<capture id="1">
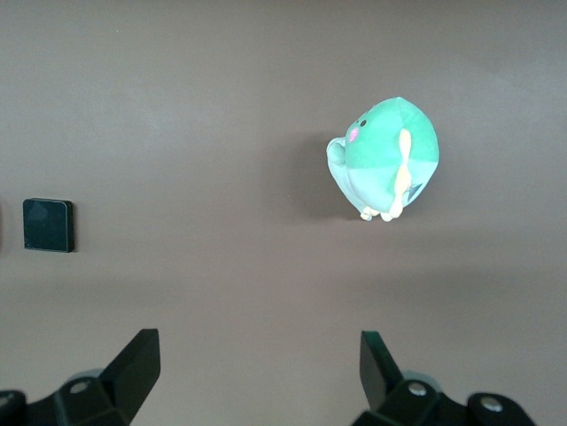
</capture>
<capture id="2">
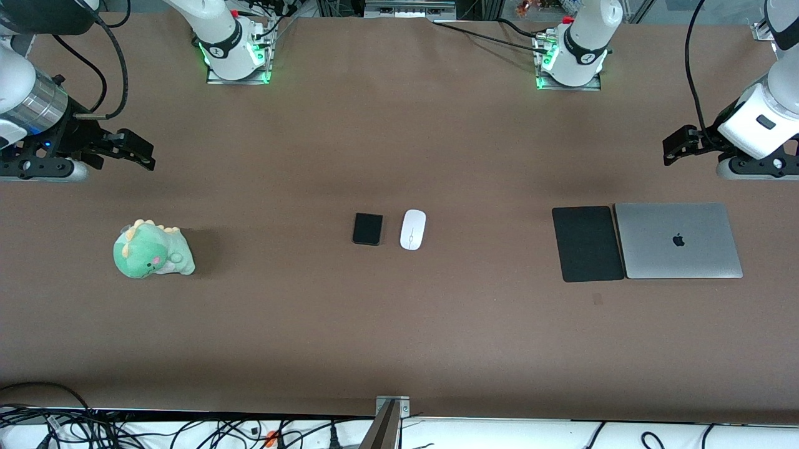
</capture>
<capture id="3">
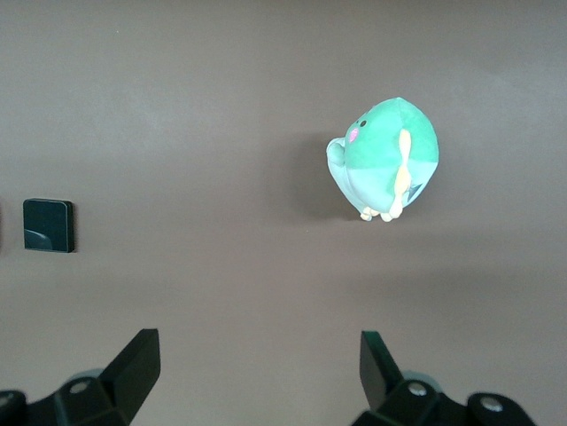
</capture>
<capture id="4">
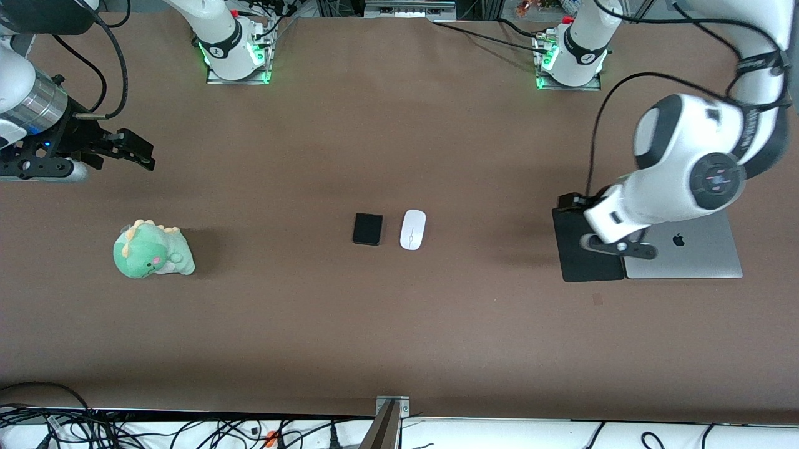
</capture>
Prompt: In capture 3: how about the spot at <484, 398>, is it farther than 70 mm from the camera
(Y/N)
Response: Y

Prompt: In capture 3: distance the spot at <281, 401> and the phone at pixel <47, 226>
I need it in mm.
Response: ~492 mm

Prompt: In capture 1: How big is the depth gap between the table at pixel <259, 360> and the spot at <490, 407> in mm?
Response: Approximately 496 mm.

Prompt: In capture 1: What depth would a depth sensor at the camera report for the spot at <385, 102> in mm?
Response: 378 mm from the camera.

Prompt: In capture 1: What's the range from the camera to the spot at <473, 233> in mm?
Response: The camera is 547 mm from the spot at <473, 233>.

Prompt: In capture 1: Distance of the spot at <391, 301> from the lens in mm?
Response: That's 566 mm.

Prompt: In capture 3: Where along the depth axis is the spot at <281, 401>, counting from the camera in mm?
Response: About 599 mm from the camera.

